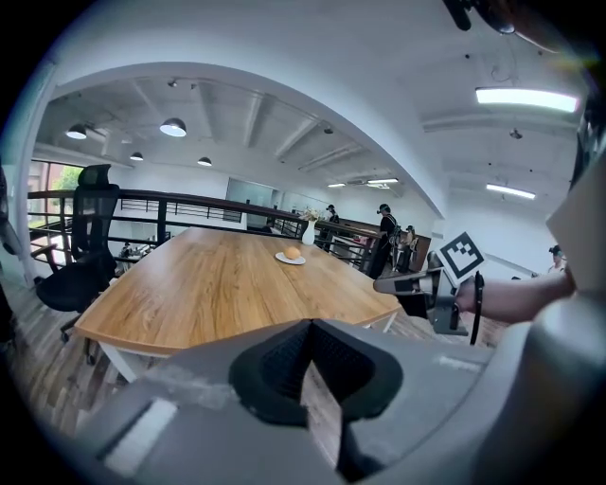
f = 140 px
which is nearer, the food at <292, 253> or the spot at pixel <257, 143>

In the depth comparison of the food at <292, 253> and the spot at pixel <257, 143>, the closer one is the food at <292, 253>.

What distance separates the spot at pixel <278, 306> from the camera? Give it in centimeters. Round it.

The spot at pixel <278, 306> lies at roughly 35 cm from the camera.

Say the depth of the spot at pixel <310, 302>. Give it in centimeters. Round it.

From the viewpoint of this photo, the spot at pixel <310, 302> is 40 cm away.

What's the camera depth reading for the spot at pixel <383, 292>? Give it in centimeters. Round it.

The spot at pixel <383, 292> has a depth from the camera of 22 cm.

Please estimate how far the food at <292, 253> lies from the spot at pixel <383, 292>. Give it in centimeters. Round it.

The estimated distance from the spot at pixel <383, 292> to the food at <292, 253> is 51 cm.

